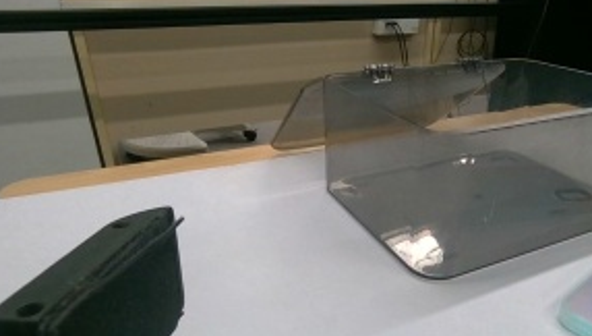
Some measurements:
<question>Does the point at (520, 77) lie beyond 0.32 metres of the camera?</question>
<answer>Yes</answer>
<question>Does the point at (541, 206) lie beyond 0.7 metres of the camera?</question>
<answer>No</answer>
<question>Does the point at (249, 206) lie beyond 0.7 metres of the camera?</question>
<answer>No</answer>
